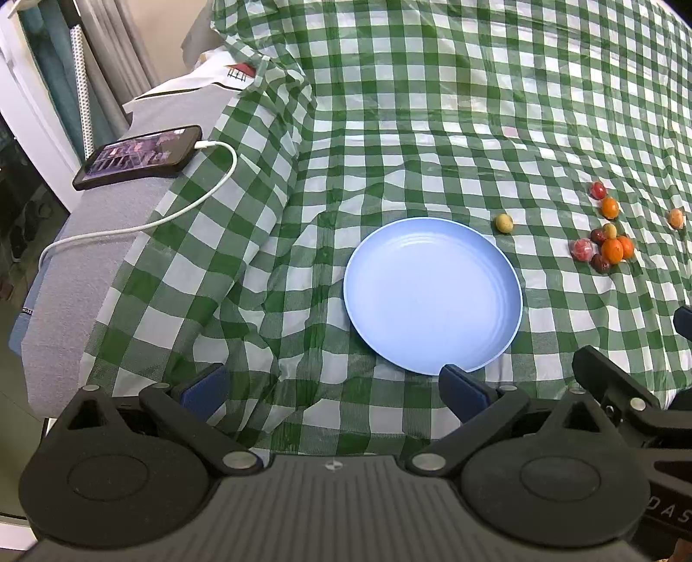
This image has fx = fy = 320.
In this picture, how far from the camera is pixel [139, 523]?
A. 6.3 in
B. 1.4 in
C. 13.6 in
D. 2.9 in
B.
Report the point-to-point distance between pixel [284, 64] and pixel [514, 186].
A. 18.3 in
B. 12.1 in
A.
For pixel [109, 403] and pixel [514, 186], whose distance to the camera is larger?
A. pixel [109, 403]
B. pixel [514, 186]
B.
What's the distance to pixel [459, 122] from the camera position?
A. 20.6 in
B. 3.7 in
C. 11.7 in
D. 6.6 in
A.
